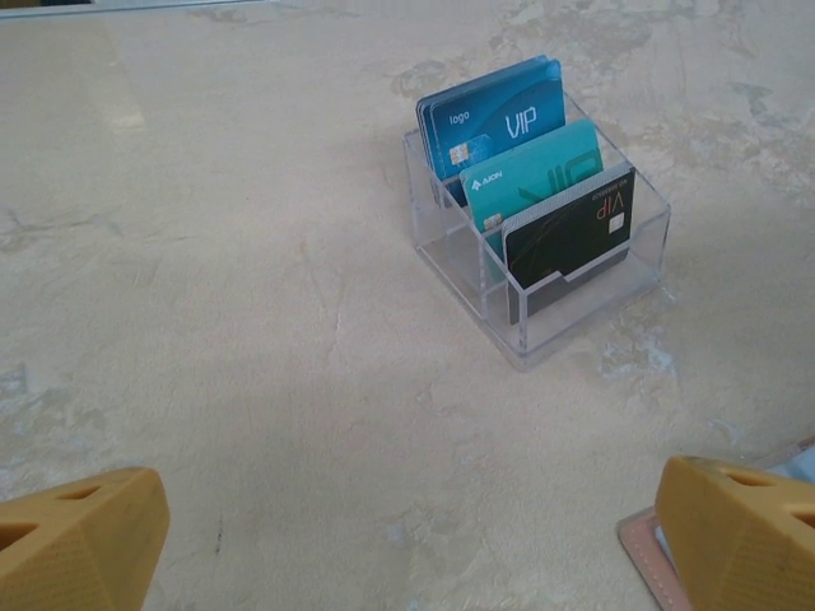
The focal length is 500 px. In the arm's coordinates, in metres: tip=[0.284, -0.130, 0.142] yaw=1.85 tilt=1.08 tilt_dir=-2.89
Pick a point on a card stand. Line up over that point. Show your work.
Card stand: pixel (522, 334)
Going straight down, the gripper lands at: (388, 575)
Gap right in the image ≈ 0.059 m
Gap up in the image ≈ 0.098 m
Image right, in the arm's axes = (cos(yaw), sin(yaw)) = (cos(1.85), sin(1.85)) = (-0.276, 0.961)
Image up, in the arm's axes = (-sin(yaw), cos(yaw)) = (-0.961, -0.276)
Move = gap right * image right + gap up * image up = 0.059 * (-0.276, 0.961) + 0.098 * (-0.961, -0.276) = (-0.110, 0.030) m
New position = tip + move = (0.284, -0.130) + (-0.110, 0.030) = (0.174, -0.100) m
Length of the move = sqrt((-0.110)^2 + 0.030^2) = 0.114 m
Lined up before the move (within 0.02 m)? 0.114 >= 0.02, so no
